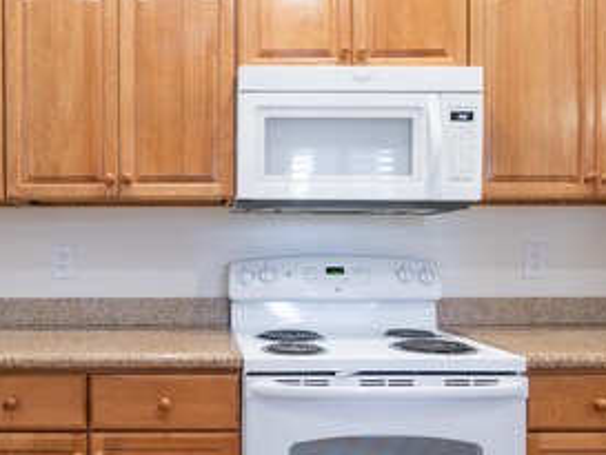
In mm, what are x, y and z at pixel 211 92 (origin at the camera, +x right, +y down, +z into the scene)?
(-289, -415, 1940)

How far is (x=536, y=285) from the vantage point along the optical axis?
2429 mm

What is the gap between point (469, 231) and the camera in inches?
94.4

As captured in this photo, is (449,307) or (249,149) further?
(449,307)

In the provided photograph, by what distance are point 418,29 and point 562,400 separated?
114 cm

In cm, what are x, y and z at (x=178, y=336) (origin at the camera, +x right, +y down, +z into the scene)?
(-40, 34, 194)

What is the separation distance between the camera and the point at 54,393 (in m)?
1.56

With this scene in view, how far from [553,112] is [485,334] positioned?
0.74 metres

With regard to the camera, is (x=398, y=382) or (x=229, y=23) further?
(x=229, y=23)

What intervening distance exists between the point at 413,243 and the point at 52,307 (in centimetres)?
131

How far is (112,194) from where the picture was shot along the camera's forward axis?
189cm

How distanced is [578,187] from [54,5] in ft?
5.68

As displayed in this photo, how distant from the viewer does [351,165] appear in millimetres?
1943

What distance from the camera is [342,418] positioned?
1618 mm

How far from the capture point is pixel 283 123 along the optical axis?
191cm

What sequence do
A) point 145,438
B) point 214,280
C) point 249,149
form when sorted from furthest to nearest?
point 214,280
point 249,149
point 145,438

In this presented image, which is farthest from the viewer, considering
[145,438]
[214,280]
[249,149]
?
[214,280]

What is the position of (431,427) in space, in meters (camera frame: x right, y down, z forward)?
(0.32, 0.51, 1.65)

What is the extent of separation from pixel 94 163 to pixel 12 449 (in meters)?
0.86

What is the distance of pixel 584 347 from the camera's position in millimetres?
1884

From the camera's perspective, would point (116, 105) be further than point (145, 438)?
Yes

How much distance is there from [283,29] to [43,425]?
4.38ft

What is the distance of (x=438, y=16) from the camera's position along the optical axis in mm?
2037
